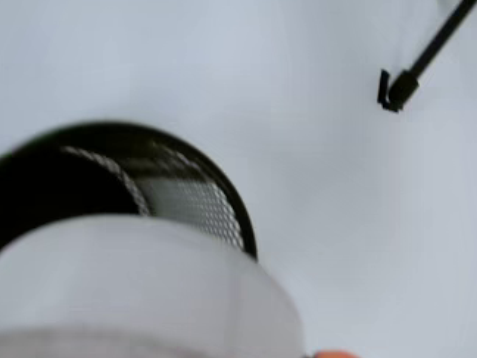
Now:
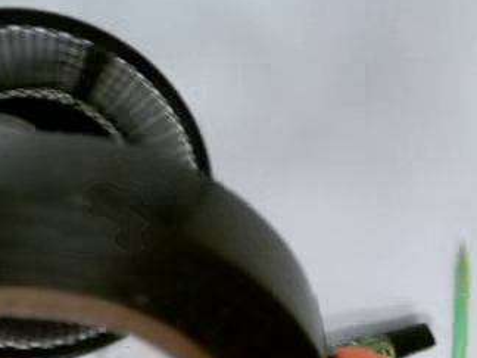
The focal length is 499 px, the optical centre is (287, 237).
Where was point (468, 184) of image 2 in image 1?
[417, 314]
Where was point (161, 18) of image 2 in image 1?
[211, 112]
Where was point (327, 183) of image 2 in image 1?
[306, 286]
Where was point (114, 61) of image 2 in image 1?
[208, 174]
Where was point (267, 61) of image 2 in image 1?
[286, 170]
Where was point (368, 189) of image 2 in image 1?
[338, 299]
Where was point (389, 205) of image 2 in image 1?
[351, 317]
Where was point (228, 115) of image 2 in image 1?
hidden
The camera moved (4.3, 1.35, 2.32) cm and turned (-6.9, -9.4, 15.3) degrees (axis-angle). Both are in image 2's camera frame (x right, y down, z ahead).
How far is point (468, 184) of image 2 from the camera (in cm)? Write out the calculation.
Match in image 1: (417, 314)
Lens distortion: small
With the camera's turn undone = (417, 314) rotated by (6.9, 9.4, -15.3) degrees = (516, 207)
Shift in x = 516 - 468 = 48 px
Pixels from centre = 516 - 287 = 229 px
Depth = (focal length · move right - pixels from centre · move ahead) / shift = (499 · 4.3 - 229 · 2.32) / 48 = (2145.7 - 531.28) / 48 = 1614.42 / 48 = 33.6 cm
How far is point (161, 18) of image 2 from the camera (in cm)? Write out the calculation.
Match in image 1: (211, 112)
Lens distortion: small
With the camera's turn undone = (211, 112) rotated by (6.9, 9.4, -15.3) degrees = (252, 64)
Shift in x = 252 - 161 = 91 px
Pixels from centre = 252 - 287 = -35 px
Depth = (focal length · move right - pixels from centre · move ahead) / shift = (499 · 4.3 - (-35) · 2.32) / 91 = (2145.7 - (-81.2)) / 91 = 2226.9 / 91 = 24.5 cm
